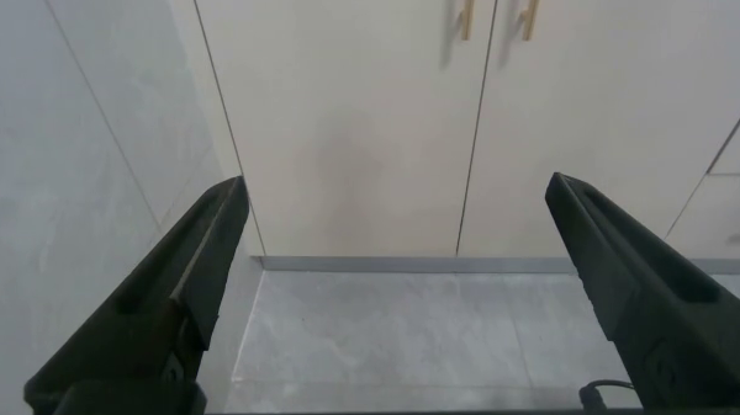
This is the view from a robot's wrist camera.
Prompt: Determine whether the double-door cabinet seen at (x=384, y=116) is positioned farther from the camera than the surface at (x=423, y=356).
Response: no

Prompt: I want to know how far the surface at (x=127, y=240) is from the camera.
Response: 46.4 cm, roughly.

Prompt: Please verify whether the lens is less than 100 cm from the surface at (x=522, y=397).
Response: yes

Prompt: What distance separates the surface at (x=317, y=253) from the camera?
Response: Roughly 83.2 cm.

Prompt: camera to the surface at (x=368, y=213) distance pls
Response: Around 76.6 cm.

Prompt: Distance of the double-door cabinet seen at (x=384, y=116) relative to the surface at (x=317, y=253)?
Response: Estimated: 33.6 cm.

